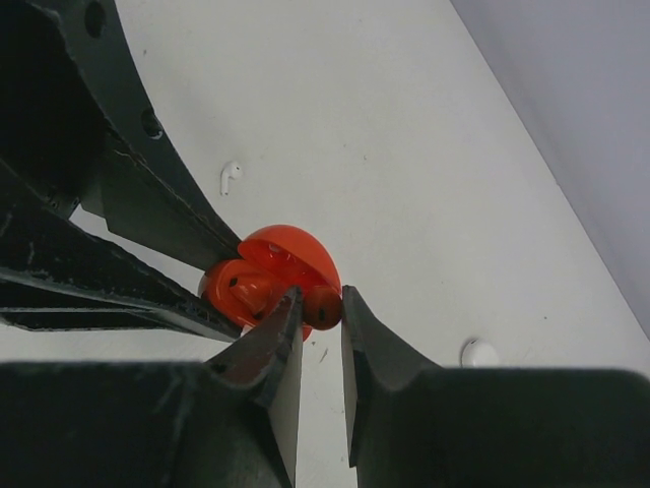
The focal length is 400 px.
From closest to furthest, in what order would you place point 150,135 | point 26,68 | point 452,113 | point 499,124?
point 26,68, point 150,135, point 452,113, point 499,124

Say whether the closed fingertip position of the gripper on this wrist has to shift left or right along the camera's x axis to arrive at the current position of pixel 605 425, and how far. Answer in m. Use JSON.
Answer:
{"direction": "right", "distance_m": 0.024}

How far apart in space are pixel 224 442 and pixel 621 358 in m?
0.757

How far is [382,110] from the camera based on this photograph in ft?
1.527

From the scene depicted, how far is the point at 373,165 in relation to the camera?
1.463 feet

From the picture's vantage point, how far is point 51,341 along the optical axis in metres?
0.282

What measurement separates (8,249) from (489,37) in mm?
657

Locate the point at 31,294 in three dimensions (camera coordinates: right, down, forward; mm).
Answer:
(-91, 15, 121)

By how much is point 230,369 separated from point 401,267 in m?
0.382

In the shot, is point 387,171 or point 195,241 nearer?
point 195,241

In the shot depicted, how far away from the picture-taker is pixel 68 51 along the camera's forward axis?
3.45 inches

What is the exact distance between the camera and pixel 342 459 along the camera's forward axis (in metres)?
0.372

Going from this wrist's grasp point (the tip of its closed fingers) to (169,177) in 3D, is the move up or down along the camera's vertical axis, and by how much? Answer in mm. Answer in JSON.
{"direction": "up", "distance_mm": 40}

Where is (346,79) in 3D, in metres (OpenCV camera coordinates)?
(0.023, -0.190, 0.448)

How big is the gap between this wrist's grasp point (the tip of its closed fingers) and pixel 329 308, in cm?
0.8

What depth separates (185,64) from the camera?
0.362 meters

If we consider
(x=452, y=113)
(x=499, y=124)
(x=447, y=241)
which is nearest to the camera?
(x=447, y=241)

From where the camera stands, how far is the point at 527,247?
1.805ft

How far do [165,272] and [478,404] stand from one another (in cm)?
32.9

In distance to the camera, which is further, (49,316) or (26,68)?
(49,316)

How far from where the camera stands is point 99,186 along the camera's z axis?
0.436 ft

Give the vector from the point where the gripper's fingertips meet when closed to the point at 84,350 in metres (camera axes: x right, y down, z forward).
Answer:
(-0.178, 0.059, 0.142)

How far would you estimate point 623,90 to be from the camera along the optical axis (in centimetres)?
50.6

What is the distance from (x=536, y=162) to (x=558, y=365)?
29.6 cm

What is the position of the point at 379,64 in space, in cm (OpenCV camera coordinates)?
(6.4, -22.0, 47.5)

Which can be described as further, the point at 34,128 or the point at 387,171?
the point at 387,171
